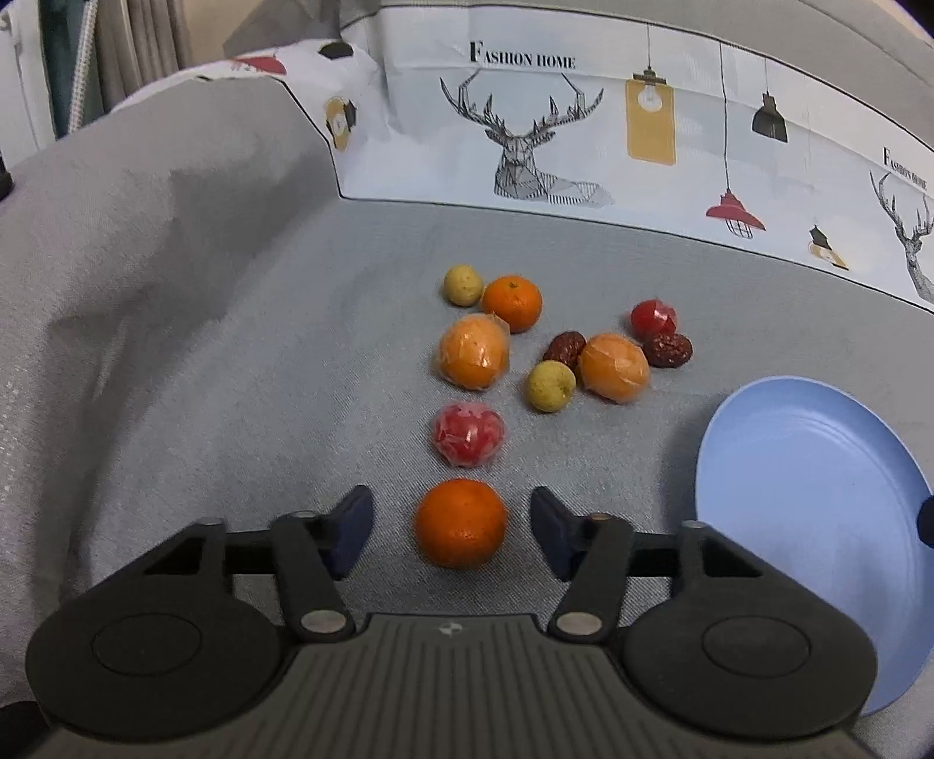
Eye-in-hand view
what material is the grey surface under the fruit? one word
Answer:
Fabric
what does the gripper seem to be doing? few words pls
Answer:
Reaching to pick up fruit
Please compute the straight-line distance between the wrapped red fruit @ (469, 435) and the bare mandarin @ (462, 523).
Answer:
Around 0.048 meters.
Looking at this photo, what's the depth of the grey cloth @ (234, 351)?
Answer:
Around 0.257 meters.
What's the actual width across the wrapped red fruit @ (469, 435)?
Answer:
Around 0.033 meters.
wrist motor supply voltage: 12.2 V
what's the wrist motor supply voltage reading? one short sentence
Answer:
The wrist motor supply reads 12.2 V.
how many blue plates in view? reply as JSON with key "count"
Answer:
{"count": 1}
